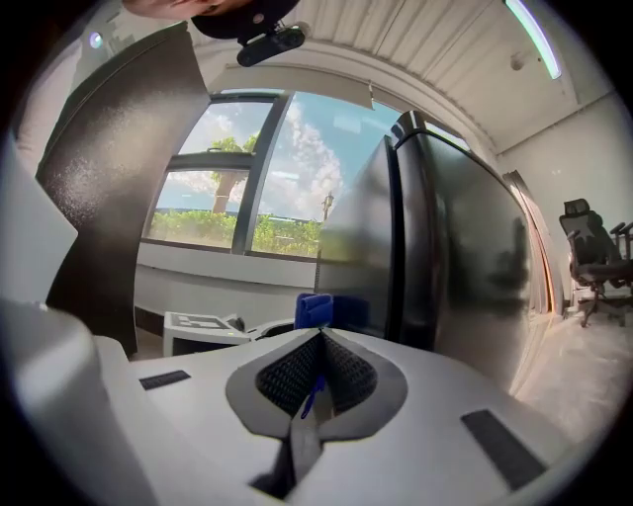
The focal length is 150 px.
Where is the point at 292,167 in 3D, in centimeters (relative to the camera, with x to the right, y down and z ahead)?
(-21.5, -63.1, 96.7)

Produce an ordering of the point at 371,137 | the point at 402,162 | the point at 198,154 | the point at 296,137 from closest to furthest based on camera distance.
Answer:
1. the point at 402,162
2. the point at 198,154
3. the point at 296,137
4. the point at 371,137

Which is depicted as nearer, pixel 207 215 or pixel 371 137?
pixel 207 215

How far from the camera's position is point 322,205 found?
39.44 inches

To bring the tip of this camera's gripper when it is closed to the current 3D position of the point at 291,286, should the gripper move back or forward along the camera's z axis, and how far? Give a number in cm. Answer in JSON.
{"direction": "forward", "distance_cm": 43.3}

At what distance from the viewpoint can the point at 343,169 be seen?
1.081 meters

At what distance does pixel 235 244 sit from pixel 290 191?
49.6cm

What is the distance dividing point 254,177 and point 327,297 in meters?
0.923

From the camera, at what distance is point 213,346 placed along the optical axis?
0.296ft

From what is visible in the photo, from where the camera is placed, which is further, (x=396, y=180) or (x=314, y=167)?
(x=314, y=167)

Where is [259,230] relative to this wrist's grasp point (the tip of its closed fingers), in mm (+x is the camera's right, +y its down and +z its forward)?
(-379, -205, 766)

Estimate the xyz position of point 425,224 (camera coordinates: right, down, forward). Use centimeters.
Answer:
(6.4, -1.9, 8.1)

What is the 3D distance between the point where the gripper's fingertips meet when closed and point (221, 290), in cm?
54.7

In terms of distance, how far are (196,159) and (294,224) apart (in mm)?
886

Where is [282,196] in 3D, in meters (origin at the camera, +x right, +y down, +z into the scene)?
(-0.264, -0.392, 0.931)

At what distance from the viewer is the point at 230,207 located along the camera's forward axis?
33.03 inches

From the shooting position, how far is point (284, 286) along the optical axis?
54.7cm

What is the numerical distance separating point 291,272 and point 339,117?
5.109ft

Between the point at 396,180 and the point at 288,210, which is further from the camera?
the point at 288,210

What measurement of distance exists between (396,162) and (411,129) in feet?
0.097

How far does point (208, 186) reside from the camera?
818mm

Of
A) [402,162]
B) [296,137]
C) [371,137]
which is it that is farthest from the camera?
[371,137]

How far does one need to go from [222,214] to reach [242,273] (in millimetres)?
572

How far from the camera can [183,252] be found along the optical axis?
44.9cm

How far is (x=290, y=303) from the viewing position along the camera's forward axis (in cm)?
55.1

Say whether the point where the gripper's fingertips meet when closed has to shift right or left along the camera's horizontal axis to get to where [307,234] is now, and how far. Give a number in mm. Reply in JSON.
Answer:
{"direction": "left", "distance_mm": 90}

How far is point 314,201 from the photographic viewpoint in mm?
984
